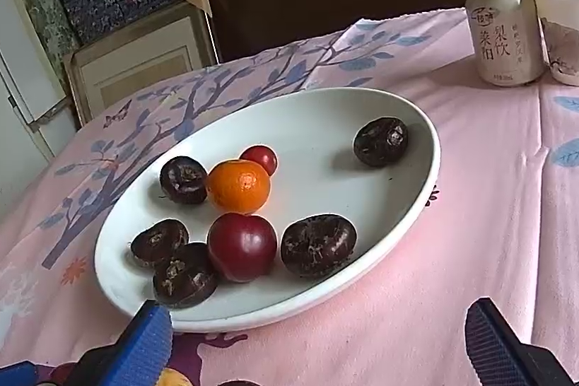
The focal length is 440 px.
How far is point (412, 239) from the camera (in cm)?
25.1
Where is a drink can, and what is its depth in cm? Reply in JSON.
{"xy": [503, 32], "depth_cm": 32.2}
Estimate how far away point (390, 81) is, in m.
0.430
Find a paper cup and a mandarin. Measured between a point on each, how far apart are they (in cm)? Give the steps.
Paper cup: at (576, 29), depth ≈ 28.1 cm
Mandarin: at (238, 186), depth ≈ 29.0 cm
Gap across the image ≈ 28.3 cm
Depth gap = 29.0 - 28.1 = 0.9 cm
Total distance = √(gap across the image² + depth gap²) = √(28.3² + 0.9²) = 28.3 cm
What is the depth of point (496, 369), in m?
0.088
